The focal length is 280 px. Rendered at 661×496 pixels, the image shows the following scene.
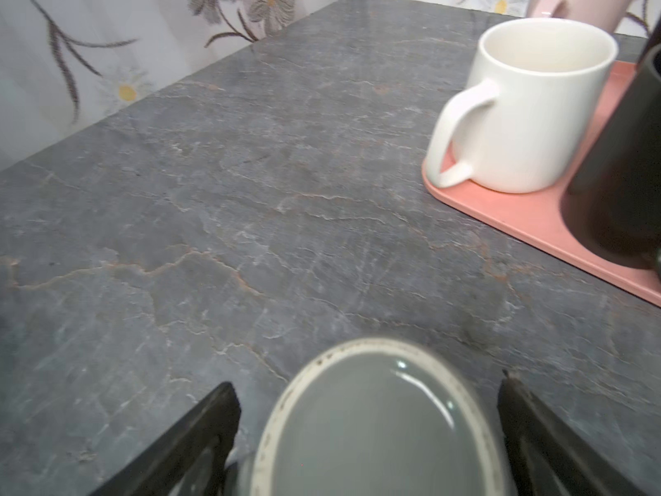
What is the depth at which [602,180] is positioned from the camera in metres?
0.148

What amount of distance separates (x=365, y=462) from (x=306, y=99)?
0.362 m

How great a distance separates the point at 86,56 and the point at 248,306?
0.427m

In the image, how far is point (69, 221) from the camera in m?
0.298

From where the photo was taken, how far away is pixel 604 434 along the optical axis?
0.124 metres

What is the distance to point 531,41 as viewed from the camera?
0.181 m

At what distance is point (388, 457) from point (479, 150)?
0.196m

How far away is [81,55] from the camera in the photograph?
402 mm

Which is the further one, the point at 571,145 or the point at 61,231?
the point at 61,231

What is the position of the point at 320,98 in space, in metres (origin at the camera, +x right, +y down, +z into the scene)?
(-0.010, -0.174, 0.346)

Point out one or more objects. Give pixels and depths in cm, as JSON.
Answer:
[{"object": "mug", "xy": [372, 429], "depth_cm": 7.0}]

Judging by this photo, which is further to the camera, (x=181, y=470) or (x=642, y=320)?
(x=642, y=320)

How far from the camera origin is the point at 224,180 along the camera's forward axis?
291mm

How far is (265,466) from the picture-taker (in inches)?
2.59

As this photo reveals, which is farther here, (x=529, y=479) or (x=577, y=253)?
(x=577, y=253)

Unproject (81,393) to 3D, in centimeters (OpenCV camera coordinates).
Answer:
(-15.2, 8.4, 20.0)

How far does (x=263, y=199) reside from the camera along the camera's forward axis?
265 mm

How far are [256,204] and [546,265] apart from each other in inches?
9.27
